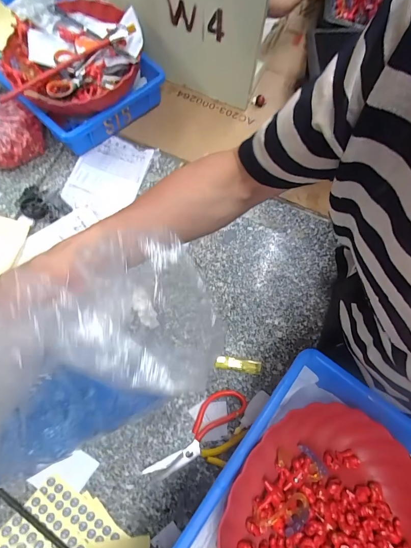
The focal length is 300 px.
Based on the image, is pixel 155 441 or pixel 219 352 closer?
pixel 155 441

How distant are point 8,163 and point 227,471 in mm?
645

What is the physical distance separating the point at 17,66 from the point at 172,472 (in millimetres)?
737

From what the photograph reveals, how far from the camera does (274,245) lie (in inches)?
23.70

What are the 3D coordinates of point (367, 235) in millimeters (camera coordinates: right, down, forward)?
(153, -33, 282)

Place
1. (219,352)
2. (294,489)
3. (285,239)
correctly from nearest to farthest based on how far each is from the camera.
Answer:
1. (294,489)
2. (219,352)
3. (285,239)

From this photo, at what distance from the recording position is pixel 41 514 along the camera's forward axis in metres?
0.407

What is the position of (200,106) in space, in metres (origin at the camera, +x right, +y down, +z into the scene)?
(-0.005, -0.352, 0.727)

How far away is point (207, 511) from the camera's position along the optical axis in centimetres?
25.5

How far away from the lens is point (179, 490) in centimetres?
42.5

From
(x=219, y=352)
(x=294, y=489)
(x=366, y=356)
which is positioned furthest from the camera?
(x=219, y=352)

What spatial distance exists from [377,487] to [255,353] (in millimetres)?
259

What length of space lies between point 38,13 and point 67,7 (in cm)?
5.5

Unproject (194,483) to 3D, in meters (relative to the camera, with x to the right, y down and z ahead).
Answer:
(-0.016, 0.325, 0.429)

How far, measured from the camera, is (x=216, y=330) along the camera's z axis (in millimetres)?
530

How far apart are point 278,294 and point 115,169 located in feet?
1.329

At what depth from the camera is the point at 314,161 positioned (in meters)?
0.283

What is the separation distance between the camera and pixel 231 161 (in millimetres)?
343

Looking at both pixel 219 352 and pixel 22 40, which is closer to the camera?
pixel 219 352

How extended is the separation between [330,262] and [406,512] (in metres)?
0.416

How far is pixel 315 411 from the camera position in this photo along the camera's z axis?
32.2 centimetres

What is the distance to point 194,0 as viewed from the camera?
60.8 centimetres
